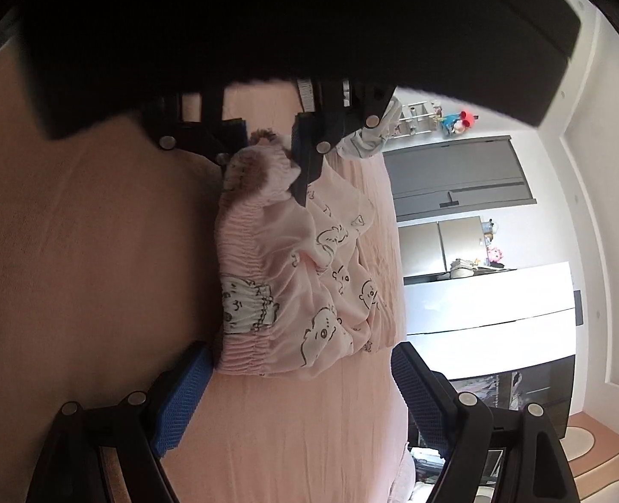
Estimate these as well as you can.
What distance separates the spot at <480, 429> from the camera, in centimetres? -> About 4.9 cm.
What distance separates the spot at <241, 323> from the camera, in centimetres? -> About 10.3 cm.
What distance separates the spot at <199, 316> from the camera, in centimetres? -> About 10.8 cm.
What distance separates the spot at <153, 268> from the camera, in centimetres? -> About 8.9 cm.
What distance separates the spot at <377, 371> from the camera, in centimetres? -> About 45.1 cm.
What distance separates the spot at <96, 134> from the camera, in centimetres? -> About 6.8 cm.
